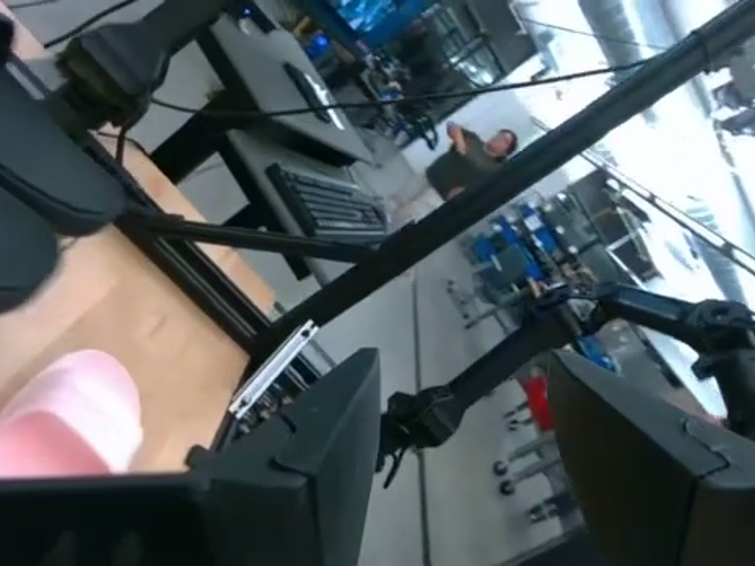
Input: Does the pale pink sandal appear on the left or right relative to the tool tip?
[a] left [b] right
Output: [a] left
Input: How much reach is still needed along the approach axis to get level with the pale pink sandal?
[a] 8.5 inches [b] 5.3 inches
Output: [a] 8.5 inches
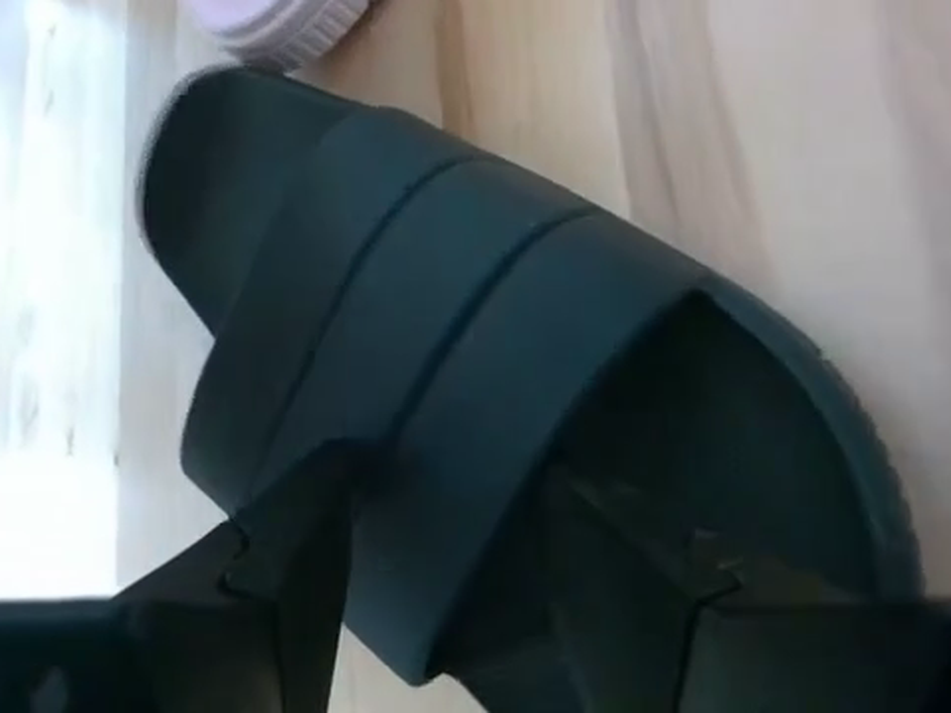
Input: How much reach is still needed along the approach axis to get level with the black slide? Use inches.
Output: 0.4 inches
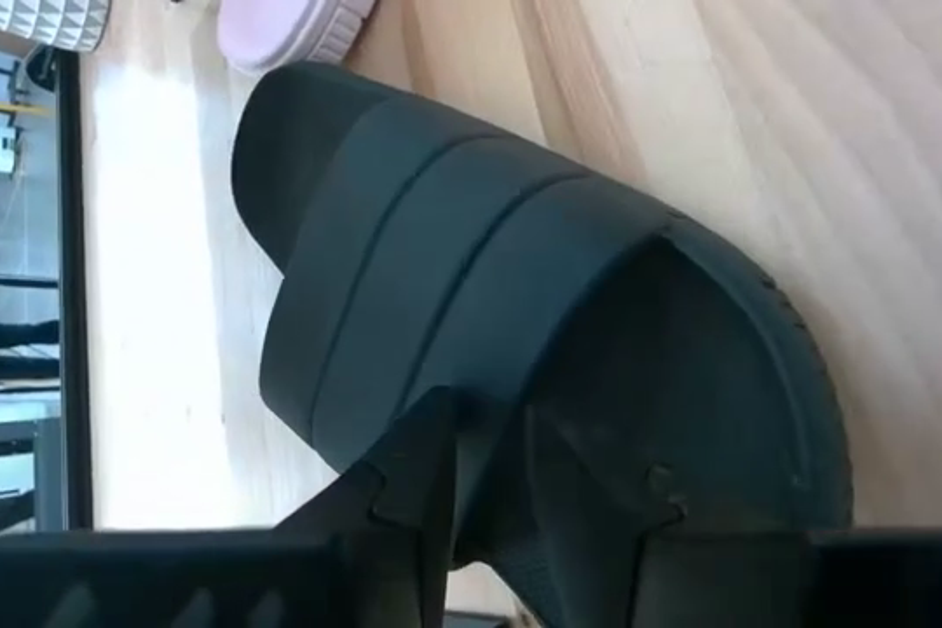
Input: How much reach is still needed along the approach axis to get level with the black slide @ (496,278)? Use inches.
Output: 0.6 inches
